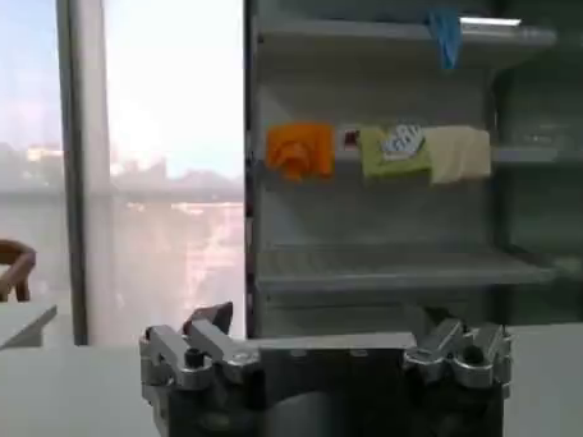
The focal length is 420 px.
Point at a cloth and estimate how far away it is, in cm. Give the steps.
Position in the image: (298, 141)
Endpoints: (266, 152), (333, 152)
Apparent size = 333 - 266 = 67 px
Actual size ≈ 17.9 cm
Depth = focal length * actual size / apparent size = 420 * 17.9 / 67 = 112.2 cm
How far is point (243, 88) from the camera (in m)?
1.50
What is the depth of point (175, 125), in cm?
166.7
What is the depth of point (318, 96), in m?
1.53
